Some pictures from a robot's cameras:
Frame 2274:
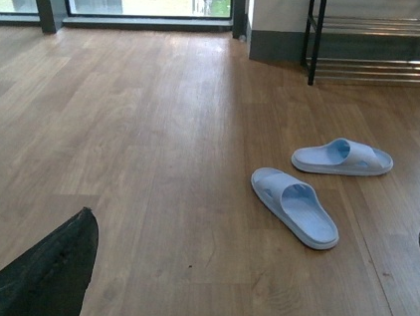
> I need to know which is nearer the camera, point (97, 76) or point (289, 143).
Point (289, 143)
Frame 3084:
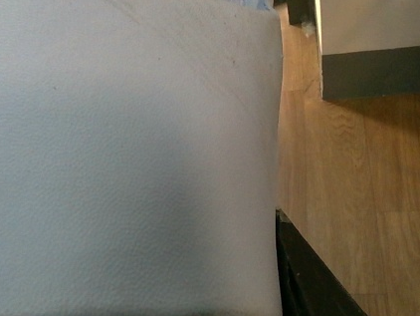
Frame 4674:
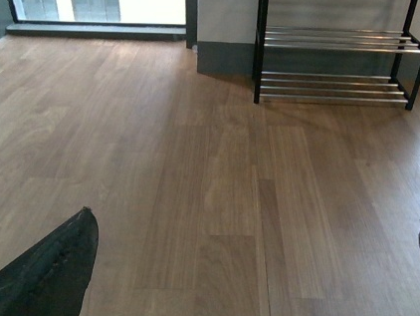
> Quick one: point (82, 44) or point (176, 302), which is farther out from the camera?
Point (82, 44)
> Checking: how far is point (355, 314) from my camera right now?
63 centimeters
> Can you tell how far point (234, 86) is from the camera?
129 centimeters
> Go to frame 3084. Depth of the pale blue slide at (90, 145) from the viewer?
6 centimeters
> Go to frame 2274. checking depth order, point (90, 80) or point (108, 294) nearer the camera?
Point (108, 294)
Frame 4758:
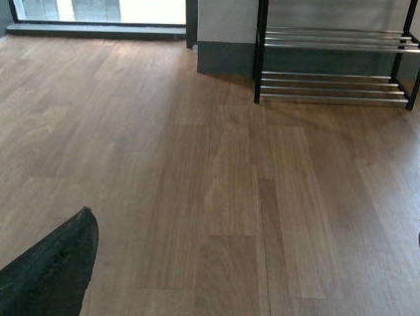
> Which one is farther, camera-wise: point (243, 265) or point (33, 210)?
Point (33, 210)
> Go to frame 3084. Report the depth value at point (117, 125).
6 centimeters
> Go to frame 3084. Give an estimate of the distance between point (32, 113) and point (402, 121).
74 centimeters
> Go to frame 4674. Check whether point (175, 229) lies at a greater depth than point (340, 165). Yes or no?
No
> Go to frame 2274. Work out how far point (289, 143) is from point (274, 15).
68 centimeters
